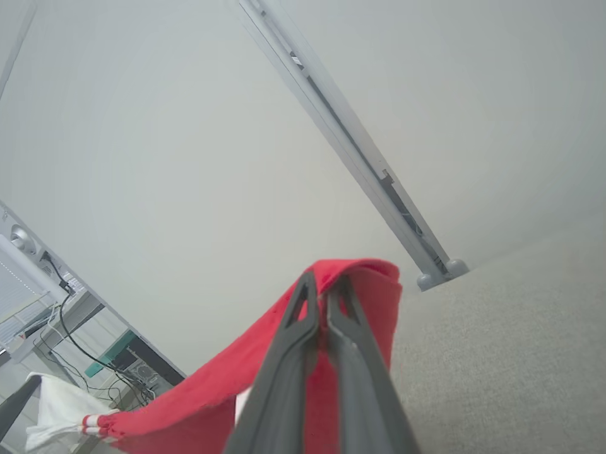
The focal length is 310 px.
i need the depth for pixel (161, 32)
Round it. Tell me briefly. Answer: Looks like 27 inches.
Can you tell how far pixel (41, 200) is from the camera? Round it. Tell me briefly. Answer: Roughly 39 inches from the viewpoint.
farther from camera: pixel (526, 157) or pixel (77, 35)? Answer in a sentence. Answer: That's pixel (77, 35).
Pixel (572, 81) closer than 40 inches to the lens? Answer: yes
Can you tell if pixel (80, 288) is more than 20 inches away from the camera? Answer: yes
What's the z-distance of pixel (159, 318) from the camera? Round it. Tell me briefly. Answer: Roughly 42 inches from the viewpoint.
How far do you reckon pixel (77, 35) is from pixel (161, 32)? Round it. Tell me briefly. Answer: approx 9 inches
